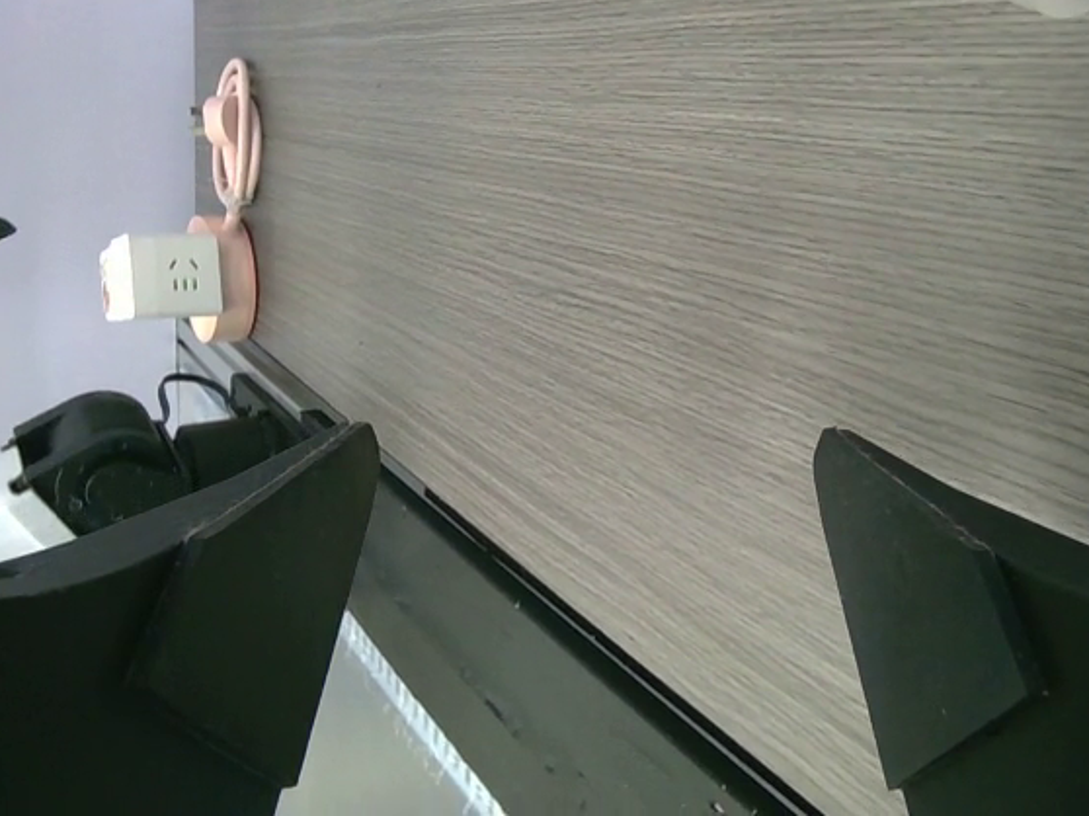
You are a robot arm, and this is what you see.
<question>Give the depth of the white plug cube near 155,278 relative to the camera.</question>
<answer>approx. 537 millimetres</answer>
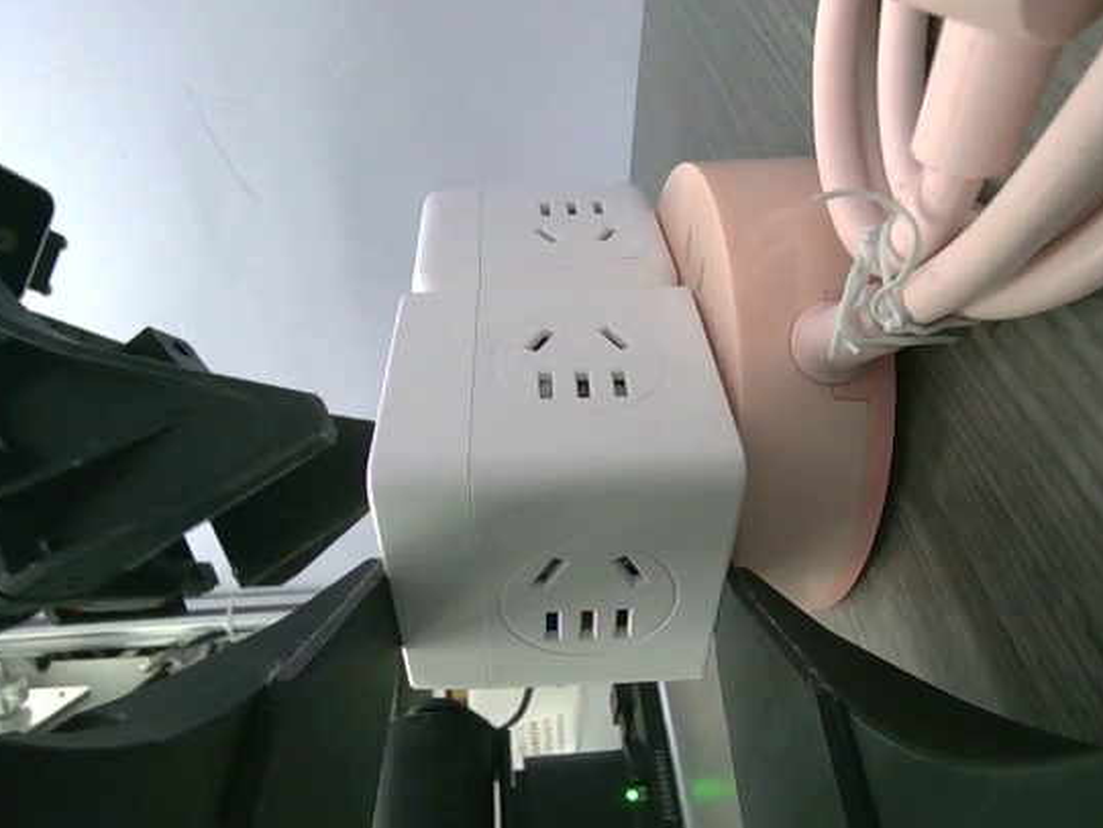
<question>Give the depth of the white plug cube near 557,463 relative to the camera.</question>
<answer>approx. 122 millimetres</answer>
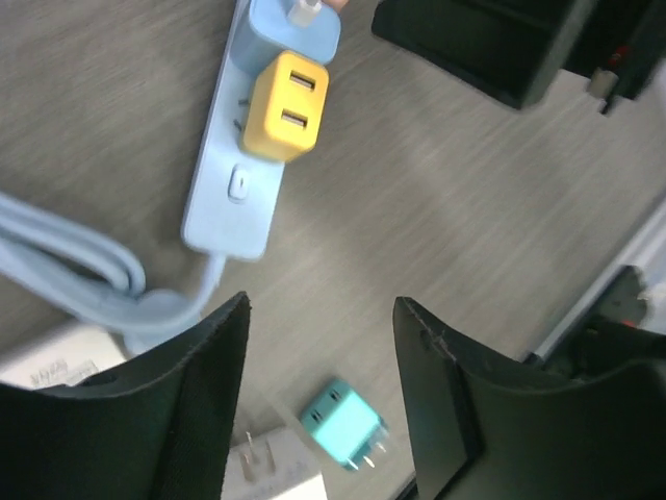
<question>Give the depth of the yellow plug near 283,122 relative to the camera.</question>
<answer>approx. 177 millimetres</answer>
